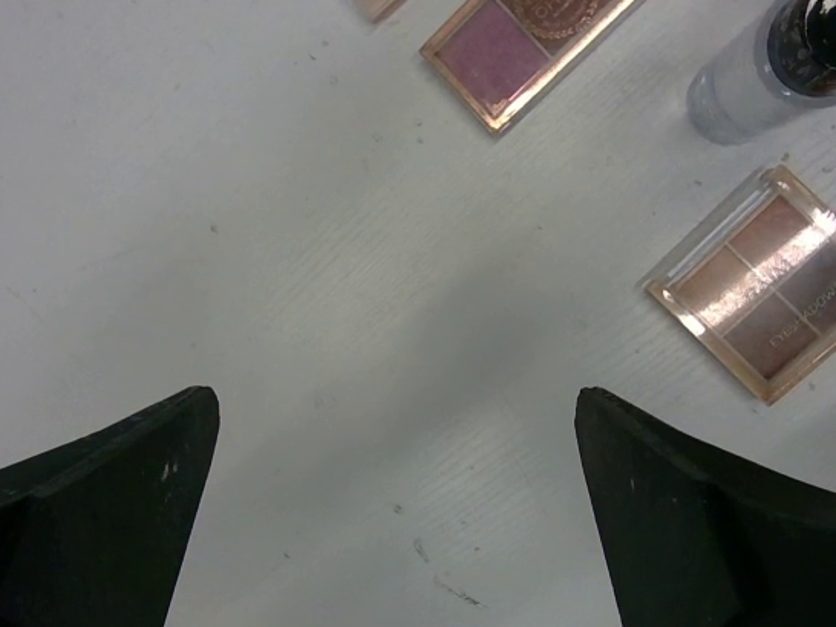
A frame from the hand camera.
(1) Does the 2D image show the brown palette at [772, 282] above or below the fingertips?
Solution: The brown palette at [772, 282] appears above the fingertips in the 2D image.
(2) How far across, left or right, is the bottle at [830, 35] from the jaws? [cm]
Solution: 10.8 cm to the right, roughly.
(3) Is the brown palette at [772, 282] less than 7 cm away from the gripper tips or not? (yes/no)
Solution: No
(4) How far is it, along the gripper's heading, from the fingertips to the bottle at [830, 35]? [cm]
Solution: About 6.8 cm.
